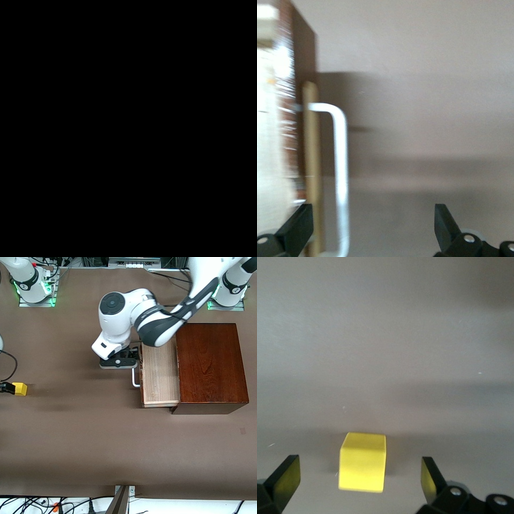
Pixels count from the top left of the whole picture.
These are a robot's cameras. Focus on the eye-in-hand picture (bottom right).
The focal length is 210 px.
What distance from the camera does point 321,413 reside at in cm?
26.0

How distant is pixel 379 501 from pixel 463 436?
0.143 m

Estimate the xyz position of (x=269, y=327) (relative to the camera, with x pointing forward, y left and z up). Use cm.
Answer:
(24.3, 13.9, 7.0)

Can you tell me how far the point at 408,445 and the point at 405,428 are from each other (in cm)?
2.3

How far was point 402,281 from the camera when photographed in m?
0.239

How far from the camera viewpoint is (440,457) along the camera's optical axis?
0.892ft

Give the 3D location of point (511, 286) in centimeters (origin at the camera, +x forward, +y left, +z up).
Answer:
(24.2, -14.4, 11.4)

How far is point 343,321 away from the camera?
0.244m

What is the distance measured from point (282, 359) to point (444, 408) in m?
0.209

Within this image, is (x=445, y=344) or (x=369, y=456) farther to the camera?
(x=445, y=344)

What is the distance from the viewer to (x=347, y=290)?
239mm

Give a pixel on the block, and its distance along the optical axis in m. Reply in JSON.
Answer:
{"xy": [363, 461], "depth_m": 0.220}

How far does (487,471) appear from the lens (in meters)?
0.276

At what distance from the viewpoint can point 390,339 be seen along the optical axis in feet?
0.813

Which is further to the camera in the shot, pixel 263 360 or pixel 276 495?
pixel 263 360

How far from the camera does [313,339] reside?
0.806 feet

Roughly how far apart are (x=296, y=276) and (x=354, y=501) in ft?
0.965

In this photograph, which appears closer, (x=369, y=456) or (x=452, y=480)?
(x=369, y=456)
